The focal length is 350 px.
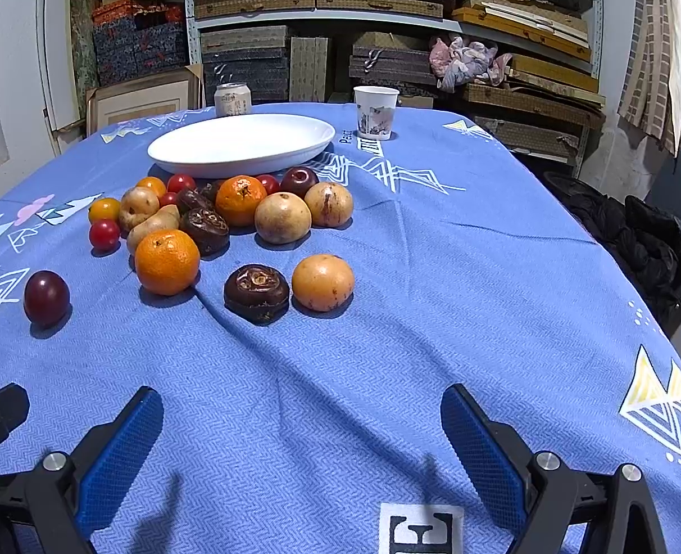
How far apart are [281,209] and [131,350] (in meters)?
0.152

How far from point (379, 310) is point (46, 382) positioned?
22.1 centimetres

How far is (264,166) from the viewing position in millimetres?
358

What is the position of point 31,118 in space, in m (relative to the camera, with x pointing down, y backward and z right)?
(-0.741, -0.952, -1.338)

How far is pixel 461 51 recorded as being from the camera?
118.3 centimetres

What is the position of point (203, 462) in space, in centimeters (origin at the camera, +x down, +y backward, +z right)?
(8.4, -13.1, -6.0)

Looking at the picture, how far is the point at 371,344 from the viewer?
200 millimetres

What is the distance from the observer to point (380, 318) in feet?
0.709

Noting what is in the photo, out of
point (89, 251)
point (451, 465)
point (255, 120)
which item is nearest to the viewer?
point (451, 465)

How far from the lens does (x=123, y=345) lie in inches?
7.17

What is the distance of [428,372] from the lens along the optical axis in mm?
182

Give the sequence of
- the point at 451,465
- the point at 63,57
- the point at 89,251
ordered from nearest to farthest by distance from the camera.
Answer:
the point at 451,465, the point at 89,251, the point at 63,57

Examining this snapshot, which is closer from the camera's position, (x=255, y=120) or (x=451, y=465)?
(x=451, y=465)

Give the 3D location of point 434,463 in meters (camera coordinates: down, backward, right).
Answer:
(0.081, -0.133, 0.043)

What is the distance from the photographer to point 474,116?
1.318 meters

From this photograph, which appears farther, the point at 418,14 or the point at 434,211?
the point at 418,14

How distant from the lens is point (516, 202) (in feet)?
1.240

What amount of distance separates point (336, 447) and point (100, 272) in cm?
23.7

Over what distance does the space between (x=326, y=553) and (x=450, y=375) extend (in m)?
0.111

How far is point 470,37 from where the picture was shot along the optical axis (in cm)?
119.4

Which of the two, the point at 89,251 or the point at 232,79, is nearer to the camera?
the point at 89,251

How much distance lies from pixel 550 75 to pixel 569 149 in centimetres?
36.6

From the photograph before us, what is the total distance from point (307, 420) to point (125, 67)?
1918 millimetres
